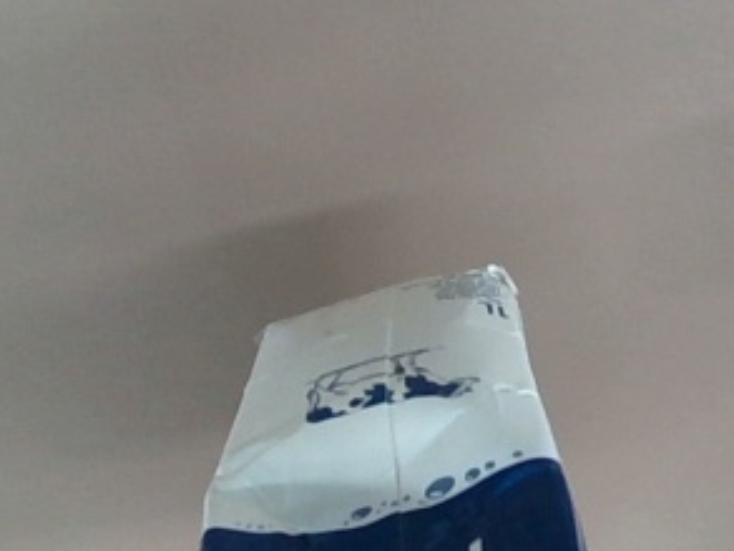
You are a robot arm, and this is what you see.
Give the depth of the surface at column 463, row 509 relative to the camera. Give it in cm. 16 cm
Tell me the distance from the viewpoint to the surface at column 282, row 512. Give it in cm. 17 cm
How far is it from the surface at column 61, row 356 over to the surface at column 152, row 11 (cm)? 18 cm
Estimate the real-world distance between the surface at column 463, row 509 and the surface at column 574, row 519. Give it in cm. 2 cm
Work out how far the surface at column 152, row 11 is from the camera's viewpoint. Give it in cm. 42 cm
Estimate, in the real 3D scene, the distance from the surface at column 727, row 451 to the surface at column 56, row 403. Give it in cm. 34 cm
